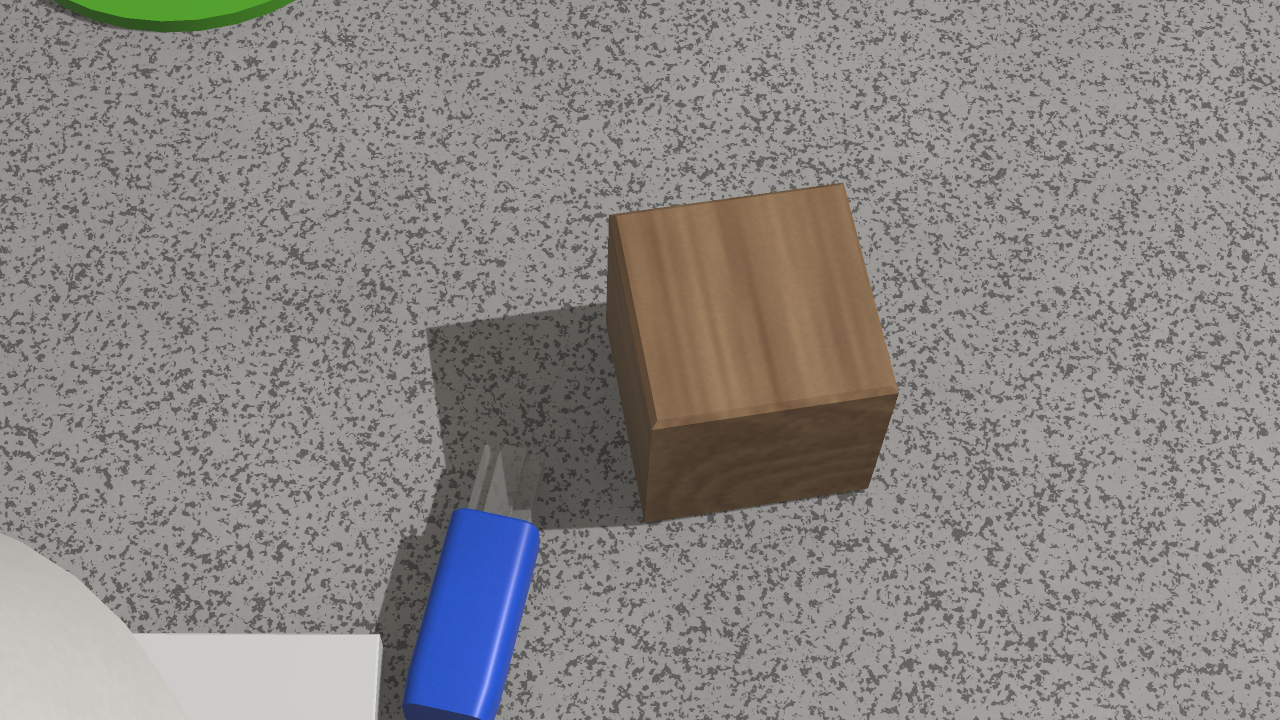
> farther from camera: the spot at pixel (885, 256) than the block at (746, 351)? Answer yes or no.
Yes.
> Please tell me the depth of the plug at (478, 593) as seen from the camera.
36.5 cm.
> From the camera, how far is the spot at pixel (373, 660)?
36.2 cm.
